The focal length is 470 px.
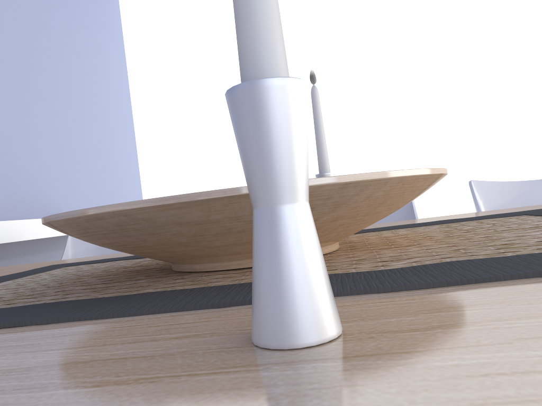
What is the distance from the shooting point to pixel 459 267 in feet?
1.14

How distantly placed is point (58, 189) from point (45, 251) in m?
0.34

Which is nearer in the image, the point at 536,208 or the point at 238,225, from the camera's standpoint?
the point at 238,225

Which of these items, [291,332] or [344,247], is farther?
[344,247]

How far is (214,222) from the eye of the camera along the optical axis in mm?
406

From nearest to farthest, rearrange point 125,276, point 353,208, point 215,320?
point 215,320
point 353,208
point 125,276

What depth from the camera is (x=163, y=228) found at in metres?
0.41

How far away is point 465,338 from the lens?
0.20 m

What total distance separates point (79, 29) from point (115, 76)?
0.44 metres

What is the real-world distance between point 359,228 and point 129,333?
31 centimetres

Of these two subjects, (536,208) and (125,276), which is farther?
(536,208)

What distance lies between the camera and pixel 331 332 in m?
0.22

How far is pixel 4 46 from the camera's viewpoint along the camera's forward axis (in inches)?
82.4

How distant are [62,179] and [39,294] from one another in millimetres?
2074

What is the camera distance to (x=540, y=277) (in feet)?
0.97

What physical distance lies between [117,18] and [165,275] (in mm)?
3215

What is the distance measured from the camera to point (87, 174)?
8.69ft

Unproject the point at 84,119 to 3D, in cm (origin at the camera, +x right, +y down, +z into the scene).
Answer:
(-107, -48, 269)

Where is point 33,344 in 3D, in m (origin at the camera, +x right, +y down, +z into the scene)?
(-0.14, 0.09, 0.28)

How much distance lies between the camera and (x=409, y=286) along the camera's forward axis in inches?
12.0

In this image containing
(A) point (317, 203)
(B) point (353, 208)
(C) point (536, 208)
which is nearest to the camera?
(A) point (317, 203)

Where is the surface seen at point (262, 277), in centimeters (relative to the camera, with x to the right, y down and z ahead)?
(0, 3, 22)

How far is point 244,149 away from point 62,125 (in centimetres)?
252
